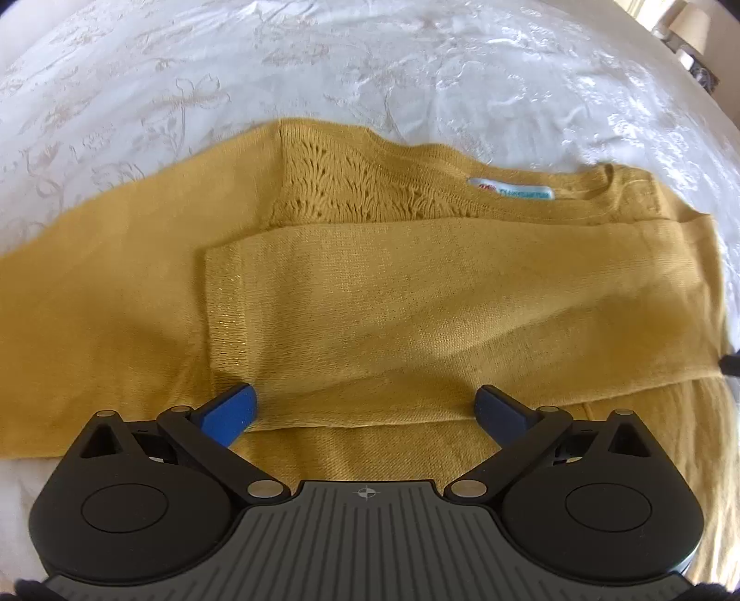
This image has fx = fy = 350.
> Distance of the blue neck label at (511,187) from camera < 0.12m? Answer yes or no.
No.
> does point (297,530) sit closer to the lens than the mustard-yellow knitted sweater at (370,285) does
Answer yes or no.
Yes.
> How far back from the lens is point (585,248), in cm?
Around 17.0cm.
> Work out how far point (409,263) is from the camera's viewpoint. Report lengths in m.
Around 0.154m.
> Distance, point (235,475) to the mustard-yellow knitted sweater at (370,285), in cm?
Around 9.9cm.
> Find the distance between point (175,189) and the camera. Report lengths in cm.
Around 15.6cm.
